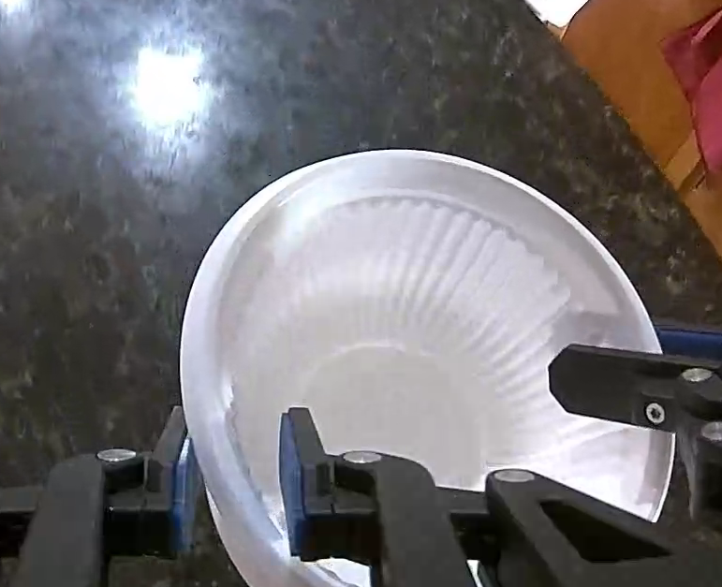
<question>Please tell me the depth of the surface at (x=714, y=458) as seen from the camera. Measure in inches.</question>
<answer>approximately 5 inches</answer>
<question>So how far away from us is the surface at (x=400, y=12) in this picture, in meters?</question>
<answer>approximately 0.41 meters</answer>
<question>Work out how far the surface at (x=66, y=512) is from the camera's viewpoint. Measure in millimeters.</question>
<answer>approximately 79 millimeters</answer>
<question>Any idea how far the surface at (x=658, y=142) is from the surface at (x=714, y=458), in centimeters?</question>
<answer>approximately 173 centimeters</answer>
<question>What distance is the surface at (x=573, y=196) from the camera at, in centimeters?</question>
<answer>approximately 36 centimeters</answer>
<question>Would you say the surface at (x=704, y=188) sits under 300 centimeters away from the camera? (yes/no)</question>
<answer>yes</answer>
